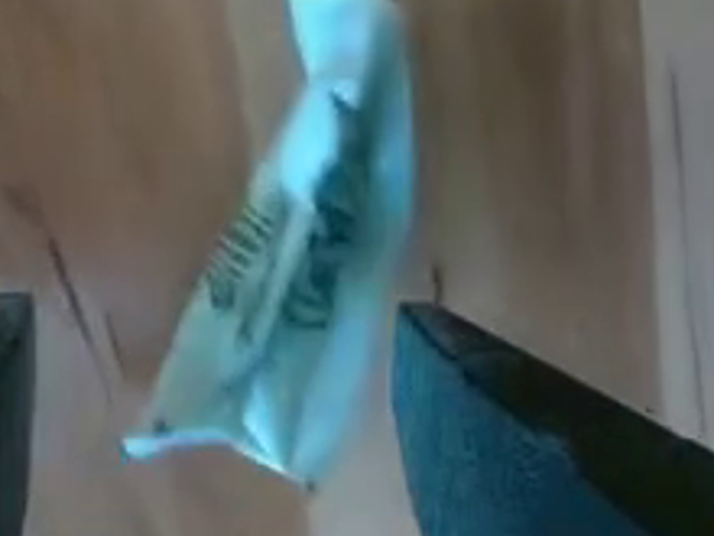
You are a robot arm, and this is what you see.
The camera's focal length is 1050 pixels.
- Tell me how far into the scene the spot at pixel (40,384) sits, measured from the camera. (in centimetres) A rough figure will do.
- 12 cm
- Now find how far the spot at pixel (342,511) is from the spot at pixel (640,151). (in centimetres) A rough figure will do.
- 5 cm
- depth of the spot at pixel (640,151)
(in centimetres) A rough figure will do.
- 12 cm
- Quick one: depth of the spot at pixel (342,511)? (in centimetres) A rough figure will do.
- 13 cm
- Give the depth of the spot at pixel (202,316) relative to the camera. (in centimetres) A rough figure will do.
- 12 cm
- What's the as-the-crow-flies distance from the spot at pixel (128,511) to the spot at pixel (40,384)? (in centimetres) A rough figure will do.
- 2 cm
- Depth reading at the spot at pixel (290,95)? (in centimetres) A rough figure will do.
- 11 cm
